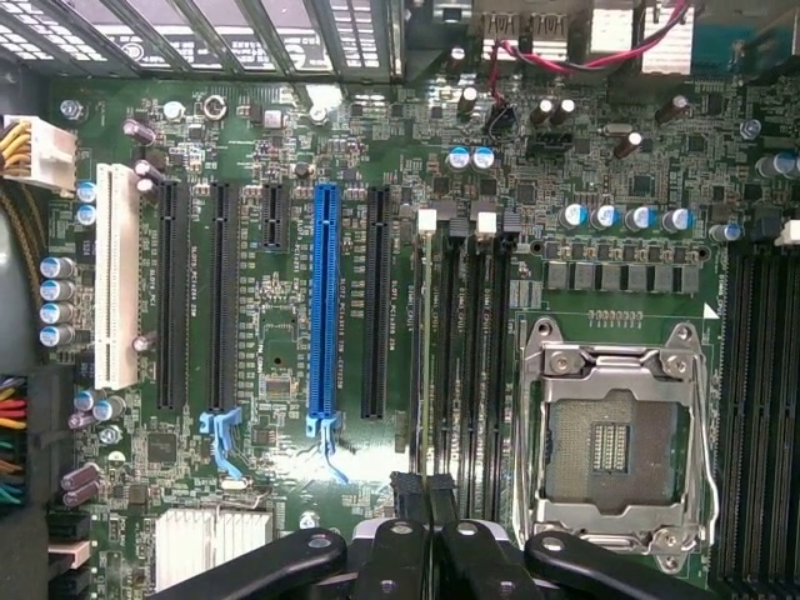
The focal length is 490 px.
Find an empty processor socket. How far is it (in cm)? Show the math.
Location: (613, 431)
Endpoints: (535, 449), (708, 434)
Apparent size = √((708 − 535)² + (449 − 434)²) = 174 px
Physical size ≈ 6.9 cm
Depth = focal length × physical size ÷ apparent size = 490 × 6.9 ÷ 174 = 19.4 cm
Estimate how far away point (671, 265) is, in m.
0.193
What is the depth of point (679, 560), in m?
0.199
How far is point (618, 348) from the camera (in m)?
0.195
